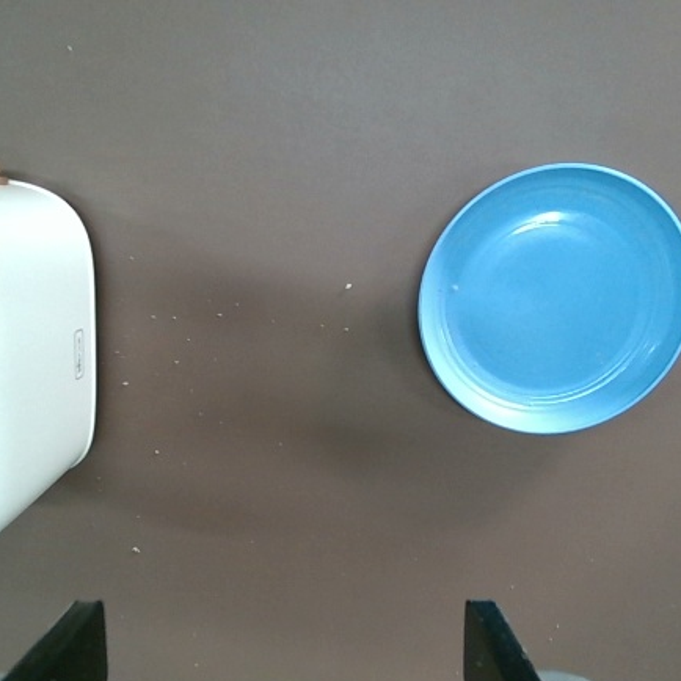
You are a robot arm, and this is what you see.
Would a gripper starting at the left edge of the image have more or less risk of hitting the blue plate seen at x=559, y=297 than one at the right edge?
=> less
Should a centred tool travel away from or towards the left side of the frame to grab the blue plate seen at x=559, y=297?
=> away from
